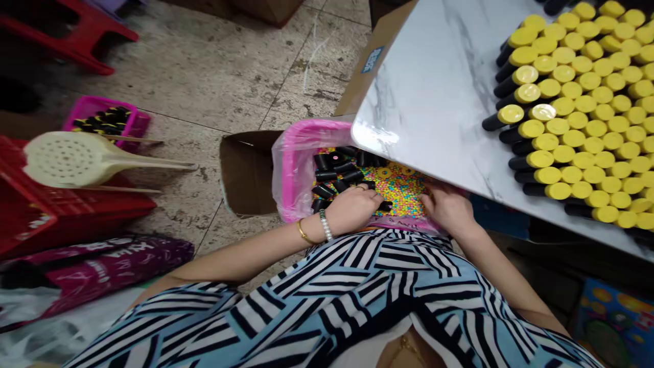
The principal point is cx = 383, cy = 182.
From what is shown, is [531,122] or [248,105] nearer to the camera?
[531,122]

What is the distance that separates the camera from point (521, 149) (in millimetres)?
272

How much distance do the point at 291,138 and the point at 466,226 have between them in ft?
1.161

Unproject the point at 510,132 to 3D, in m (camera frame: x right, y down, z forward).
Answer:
(0.208, -0.109, 0.271)

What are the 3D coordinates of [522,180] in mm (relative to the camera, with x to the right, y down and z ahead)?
(228, -5, 271)

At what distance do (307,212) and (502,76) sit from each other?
43.4 cm

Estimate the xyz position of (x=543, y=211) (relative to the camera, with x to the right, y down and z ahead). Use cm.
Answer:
(27.2, 6.5, 28.1)

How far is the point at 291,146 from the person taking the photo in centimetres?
26.6

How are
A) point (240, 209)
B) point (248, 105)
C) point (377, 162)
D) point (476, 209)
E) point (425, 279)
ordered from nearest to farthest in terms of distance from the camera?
point (425, 279) < point (377, 162) < point (476, 209) < point (240, 209) < point (248, 105)

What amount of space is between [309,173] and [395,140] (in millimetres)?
179

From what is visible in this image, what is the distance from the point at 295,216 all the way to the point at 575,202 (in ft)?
1.586

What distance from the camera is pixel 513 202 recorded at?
275mm

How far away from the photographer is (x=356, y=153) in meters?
0.350

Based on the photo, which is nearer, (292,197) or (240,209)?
(292,197)

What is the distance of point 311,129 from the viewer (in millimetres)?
277

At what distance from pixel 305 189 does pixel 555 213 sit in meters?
0.440

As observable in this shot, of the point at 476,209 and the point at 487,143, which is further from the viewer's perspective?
the point at 476,209

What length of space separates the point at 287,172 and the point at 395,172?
0.221 metres

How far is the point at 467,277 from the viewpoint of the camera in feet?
0.684

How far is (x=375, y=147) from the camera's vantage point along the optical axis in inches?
10.06

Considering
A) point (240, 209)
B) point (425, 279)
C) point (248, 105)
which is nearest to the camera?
point (425, 279)

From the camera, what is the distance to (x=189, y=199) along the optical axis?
99.0cm

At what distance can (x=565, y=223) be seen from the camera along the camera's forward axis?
286 mm
